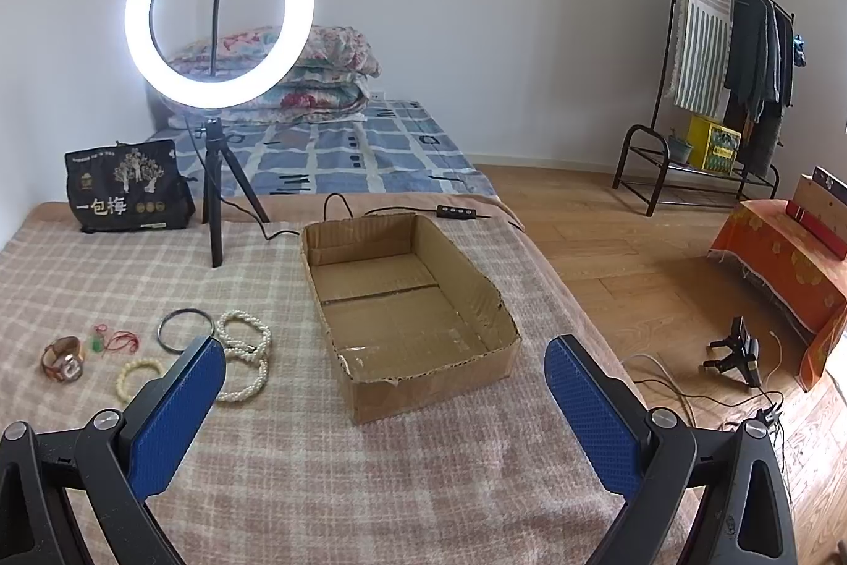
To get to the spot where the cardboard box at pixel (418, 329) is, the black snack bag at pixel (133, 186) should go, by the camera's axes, 44.8 cm to the right, 17.8 cm down and 11.7 cm back.
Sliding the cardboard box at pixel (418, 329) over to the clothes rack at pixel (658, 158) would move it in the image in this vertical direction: up.
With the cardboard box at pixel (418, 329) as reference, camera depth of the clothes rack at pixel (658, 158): farther.
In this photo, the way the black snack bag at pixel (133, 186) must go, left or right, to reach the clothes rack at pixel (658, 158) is right.
